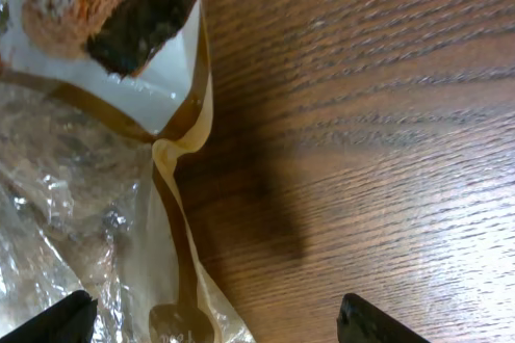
In which direction and by how much should the end effector translate sideways to align with the beige crinkled plastic pouch @ 49,99? Answer in a sentence.
Answer:
The horizontal offset in the image from the tool tip to the beige crinkled plastic pouch @ 49,99 is 48 mm left.
Along the approach axis only, how far from the fingertips to the beige crinkled plastic pouch @ 49,99? Answer in a sentence.
Answer:
In the gripper's forward direction, the gap from the tips to the beige crinkled plastic pouch @ 49,99 measures 27 mm.
In the gripper's frame of reference, is the beige crinkled plastic pouch @ 49,99 up or down from the jaws' axis, and how much? Answer in a sentence.
Answer:
In tool coordinates, the vertical delta from the gripper's pointing axis to the beige crinkled plastic pouch @ 49,99 is 54 mm up.
